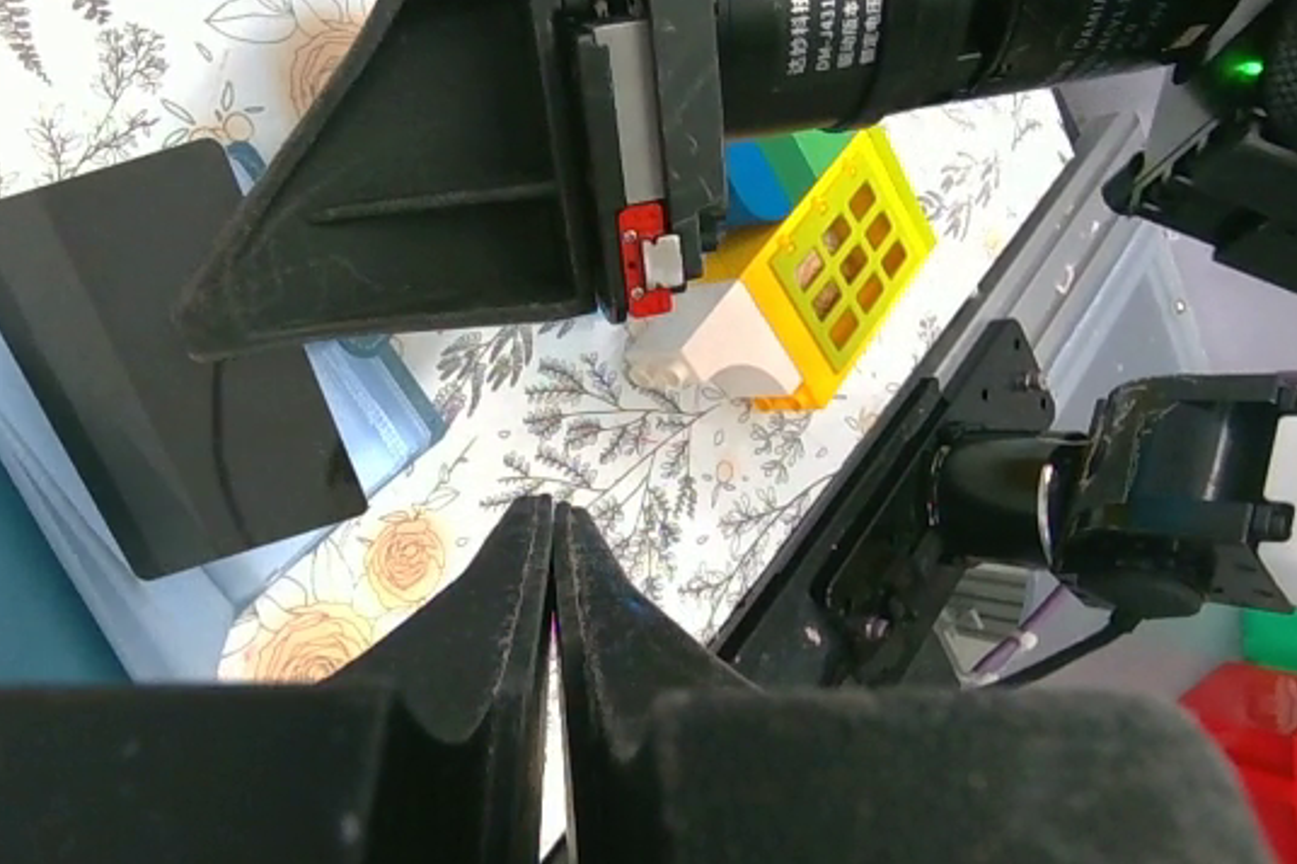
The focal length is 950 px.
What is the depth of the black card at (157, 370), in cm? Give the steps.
Actual size: about 8.0 cm
Edges: (80, 177), (231, 552)
Apparent size = sqrt((231 - 80)^2 + (552 - 177)^2) = 404 px
Depth = focal length * actual size / apparent size = 950 * 8.0 / 404 = 18.8 cm
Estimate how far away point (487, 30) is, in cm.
16.3
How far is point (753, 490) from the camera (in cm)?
38.3
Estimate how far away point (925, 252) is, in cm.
39.7
